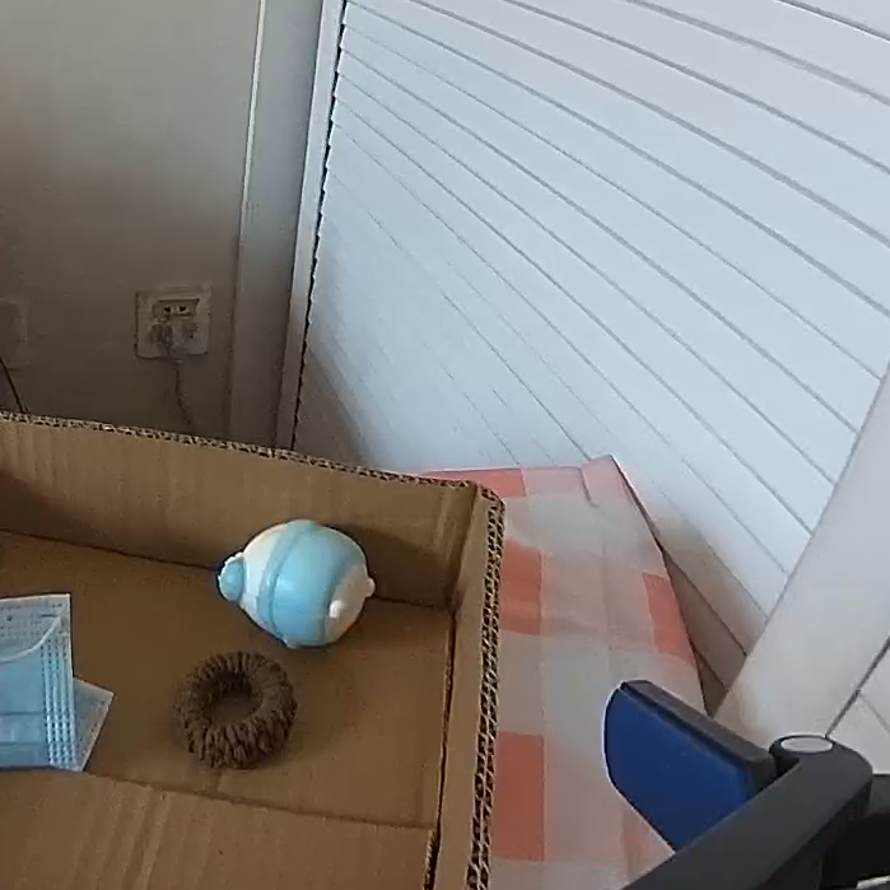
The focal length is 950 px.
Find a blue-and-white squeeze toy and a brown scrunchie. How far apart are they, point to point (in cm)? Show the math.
Blue-and-white squeeze toy: at (296, 581), depth ≈ 34.0 cm
Brown scrunchie: at (238, 708), depth ≈ 32.8 cm
Difference in the image plane ≈ 4.9 cm
Depth difference = 34.0 − 32.8 = 1.2 cm
Total distance = √(difference in the image plane² + depth difference²) = √(4.9² + 1.2²) = 5.0 cm
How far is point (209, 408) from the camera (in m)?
1.161
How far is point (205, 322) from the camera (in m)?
1.093
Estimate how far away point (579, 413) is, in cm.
53.9
